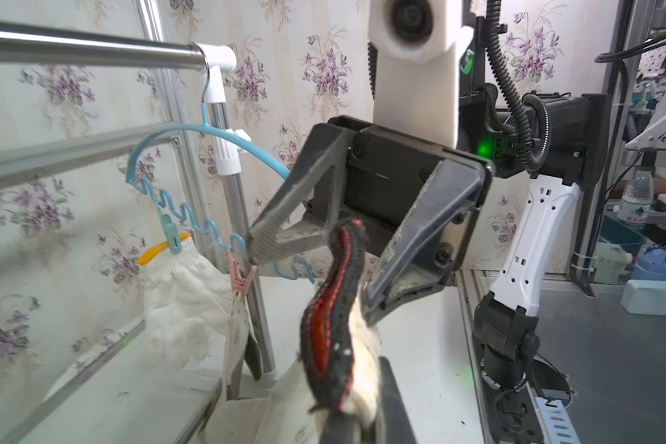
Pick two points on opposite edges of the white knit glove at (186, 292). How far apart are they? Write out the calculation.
Actual span: about 19.5 cm
Edges: (181, 242), (193, 357)
Apparent span = sqrt((193 - 181)^2 + (357 - 242)^2) = 116 px
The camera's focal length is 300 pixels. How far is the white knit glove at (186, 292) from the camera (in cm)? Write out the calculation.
Depth = focal length * actual span / apparent span = 300 * 19.5 / 116 = 50.4 cm
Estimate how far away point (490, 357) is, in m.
0.49
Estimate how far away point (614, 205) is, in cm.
89.3
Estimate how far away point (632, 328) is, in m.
0.60
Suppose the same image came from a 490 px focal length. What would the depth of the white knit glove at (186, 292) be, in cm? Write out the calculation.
Depth = focal length * actual span / apparent span = 490 * 19.5 / 116 = 82.4 cm
